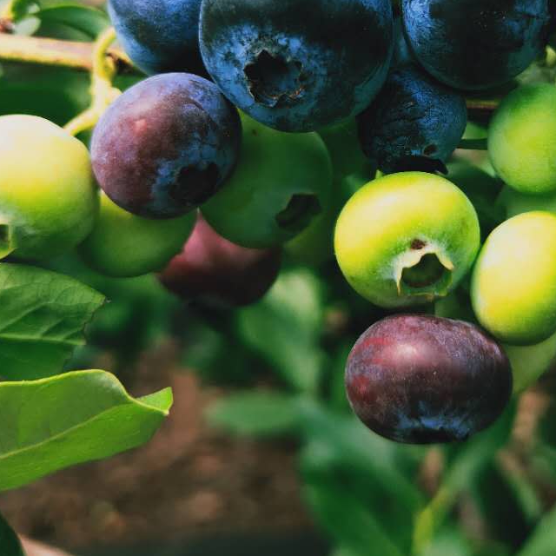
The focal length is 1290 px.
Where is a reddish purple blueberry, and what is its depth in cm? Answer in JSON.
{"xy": [426, 378], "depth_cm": 10.3}
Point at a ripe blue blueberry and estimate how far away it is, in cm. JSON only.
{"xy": [297, 33], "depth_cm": 10.1}
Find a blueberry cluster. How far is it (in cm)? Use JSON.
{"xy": [370, 111], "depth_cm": 11.2}
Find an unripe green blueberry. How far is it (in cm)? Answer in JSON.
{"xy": [23, 187], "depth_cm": 10.9}
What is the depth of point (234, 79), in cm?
10.4
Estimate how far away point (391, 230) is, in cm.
10.6
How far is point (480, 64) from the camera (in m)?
0.106
